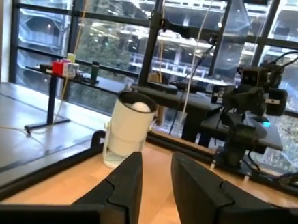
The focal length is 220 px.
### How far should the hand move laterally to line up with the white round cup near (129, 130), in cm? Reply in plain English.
Lining my fingers up with the white round cup near (129, 130) takes a sideways move of 2.4 centimetres to the left.

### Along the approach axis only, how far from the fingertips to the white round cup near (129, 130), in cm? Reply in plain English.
The approach depth from the fingertips to the white round cup near (129, 130) is about 40.2 centimetres.

